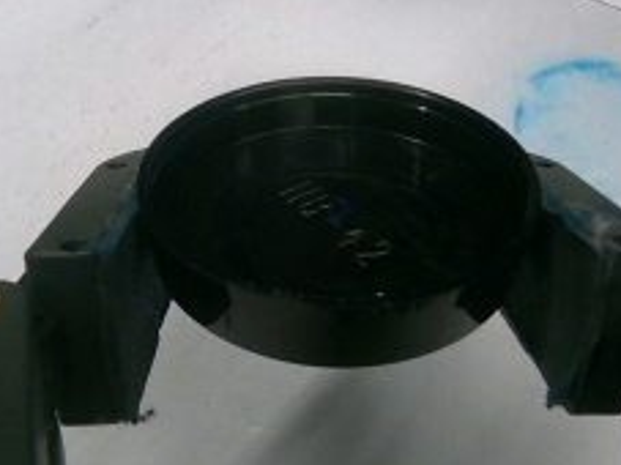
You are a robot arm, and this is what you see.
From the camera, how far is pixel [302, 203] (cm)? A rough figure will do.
10 centimetres
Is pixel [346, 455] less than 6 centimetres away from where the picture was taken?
no
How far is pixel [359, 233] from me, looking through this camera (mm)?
100 millimetres
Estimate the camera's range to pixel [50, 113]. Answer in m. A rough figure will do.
0.19 metres
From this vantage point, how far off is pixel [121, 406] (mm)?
79 millimetres
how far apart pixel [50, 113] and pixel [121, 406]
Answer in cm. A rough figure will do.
14 centimetres
